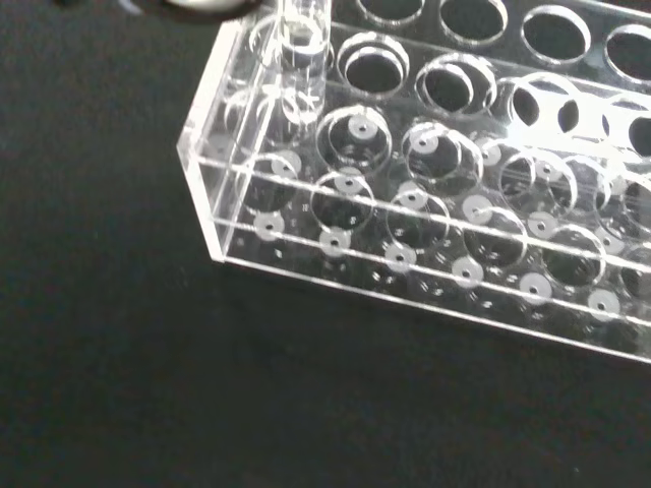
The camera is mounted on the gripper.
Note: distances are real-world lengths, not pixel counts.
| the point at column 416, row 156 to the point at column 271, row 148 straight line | 5.6 centimetres |
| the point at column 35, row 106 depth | 24.0 centimetres |
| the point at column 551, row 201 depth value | 23.7 centimetres |
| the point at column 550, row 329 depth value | 22.0 centimetres |
